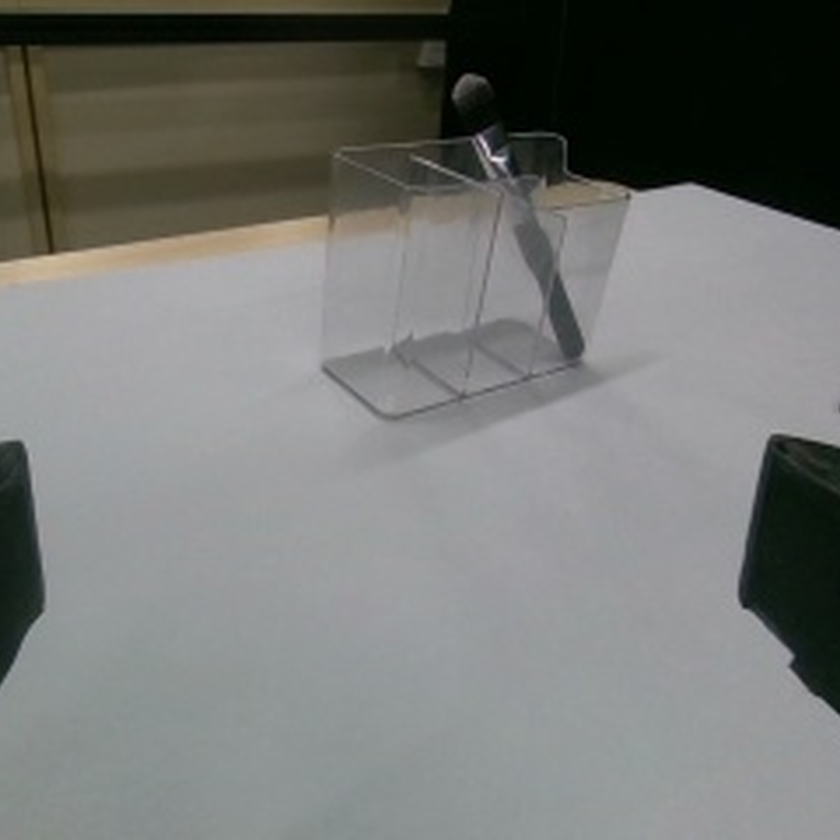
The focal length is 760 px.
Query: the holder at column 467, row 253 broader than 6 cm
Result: Yes.
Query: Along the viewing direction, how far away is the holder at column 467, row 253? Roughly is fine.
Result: The depth is 30 cm.
